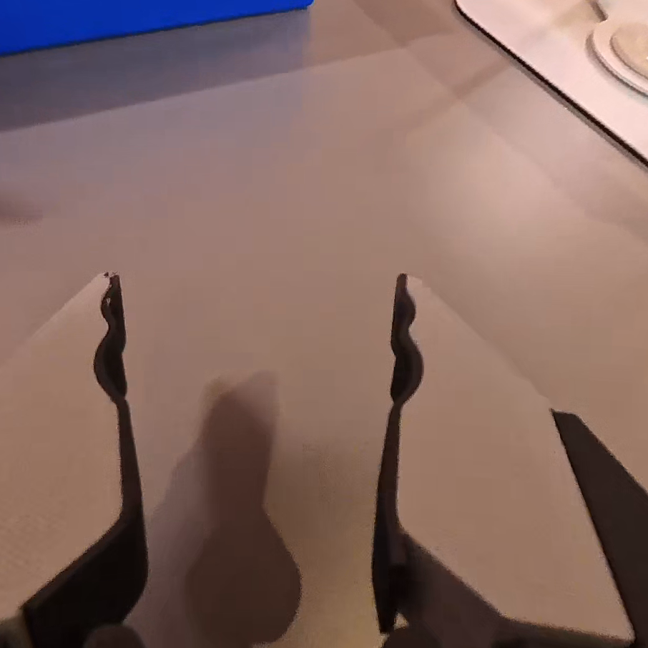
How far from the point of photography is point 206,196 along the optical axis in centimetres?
23.6

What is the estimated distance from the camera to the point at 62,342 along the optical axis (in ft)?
0.329

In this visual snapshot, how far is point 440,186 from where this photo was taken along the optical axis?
0.277 m

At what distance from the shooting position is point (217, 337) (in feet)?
0.658

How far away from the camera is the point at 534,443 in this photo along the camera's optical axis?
89 mm

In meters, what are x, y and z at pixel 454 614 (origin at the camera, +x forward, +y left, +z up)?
(0.068, -0.014, -0.033)

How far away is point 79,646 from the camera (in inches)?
2.56

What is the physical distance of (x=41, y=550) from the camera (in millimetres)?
65

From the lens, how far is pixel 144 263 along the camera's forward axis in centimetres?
20.9

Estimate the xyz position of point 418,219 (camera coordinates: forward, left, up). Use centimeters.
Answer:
(26.0, -3.9, 4.6)

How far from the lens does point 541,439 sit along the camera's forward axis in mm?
90
